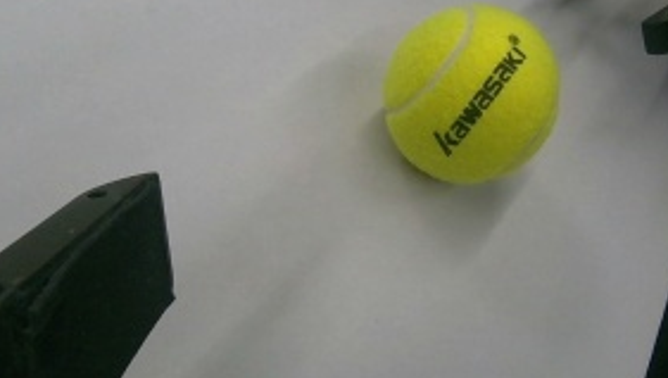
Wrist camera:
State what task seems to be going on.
picking up the tennis ball
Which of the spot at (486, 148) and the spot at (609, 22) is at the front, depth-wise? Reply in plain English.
The spot at (486, 148), I think.
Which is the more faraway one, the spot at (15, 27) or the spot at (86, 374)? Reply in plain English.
The spot at (15, 27) is the more distant one.
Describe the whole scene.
A yellow tennis ball with black "Kawasaki" lettering rests on a plain, pale grey-white surface. A dark gripper finger reaches in from the lower left, and other dark parts show at the right edge. Soft shadows fall across the surface.
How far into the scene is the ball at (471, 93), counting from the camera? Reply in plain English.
16.6 cm, roughly.
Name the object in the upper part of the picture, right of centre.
a tennis ball
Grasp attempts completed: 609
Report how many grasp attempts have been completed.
609 grasp attempts
